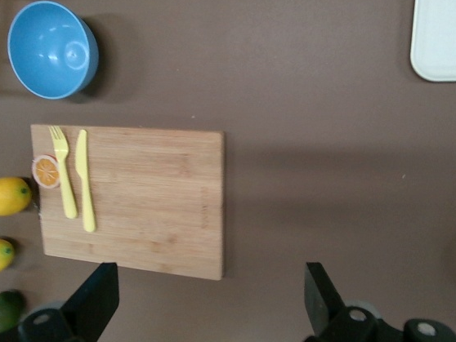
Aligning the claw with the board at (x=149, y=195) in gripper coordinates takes 12.2 cm left and 4.0 cm down.
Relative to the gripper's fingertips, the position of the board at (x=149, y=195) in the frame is higher.
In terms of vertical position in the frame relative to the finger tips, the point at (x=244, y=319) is further down.
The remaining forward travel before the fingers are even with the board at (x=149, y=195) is 33.6 cm.
